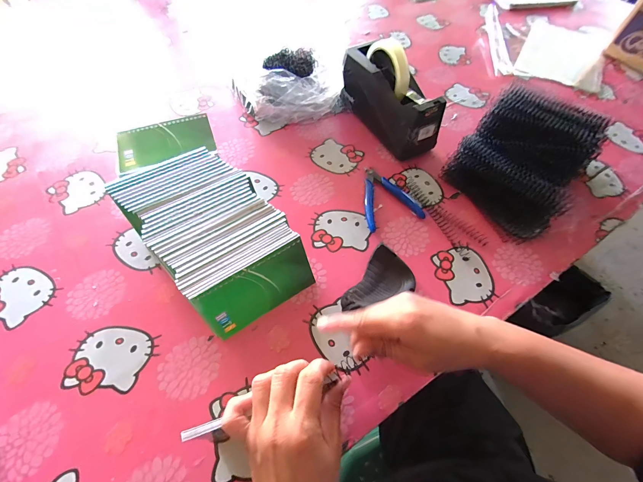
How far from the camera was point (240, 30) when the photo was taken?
0.746 m

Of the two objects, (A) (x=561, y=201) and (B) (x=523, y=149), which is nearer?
(A) (x=561, y=201)

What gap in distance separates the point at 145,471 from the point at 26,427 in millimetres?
134

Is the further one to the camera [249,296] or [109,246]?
[109,246]

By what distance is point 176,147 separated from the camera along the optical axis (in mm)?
414

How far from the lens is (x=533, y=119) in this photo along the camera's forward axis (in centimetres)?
43.0

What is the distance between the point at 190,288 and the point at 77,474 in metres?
0.202

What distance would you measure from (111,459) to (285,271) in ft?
0.810

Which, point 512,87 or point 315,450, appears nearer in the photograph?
point 315,450

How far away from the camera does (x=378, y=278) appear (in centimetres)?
37.1

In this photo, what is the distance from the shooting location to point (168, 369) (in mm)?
323

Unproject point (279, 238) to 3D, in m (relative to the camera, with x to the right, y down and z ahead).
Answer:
(-0.047, -0.003, 0.327)

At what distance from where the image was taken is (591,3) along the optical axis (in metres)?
0.789

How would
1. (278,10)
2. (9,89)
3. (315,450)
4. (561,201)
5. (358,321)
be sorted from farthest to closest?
(278,10)
(9,89)
(561,201)
(358,321)
(315,450)

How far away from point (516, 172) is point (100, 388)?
0.589 m

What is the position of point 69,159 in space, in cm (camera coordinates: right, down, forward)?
(-41.3, -13.3, 47.4)

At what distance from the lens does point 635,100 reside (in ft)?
1.852

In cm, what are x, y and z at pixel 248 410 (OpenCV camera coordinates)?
(-5.9, 13.7, 23.3)

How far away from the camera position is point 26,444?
11.23 inches

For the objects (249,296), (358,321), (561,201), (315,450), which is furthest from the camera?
(561,201)

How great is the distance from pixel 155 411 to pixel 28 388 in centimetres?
13.8

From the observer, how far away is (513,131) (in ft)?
1.428

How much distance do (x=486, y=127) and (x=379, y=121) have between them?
16.6 centimetres
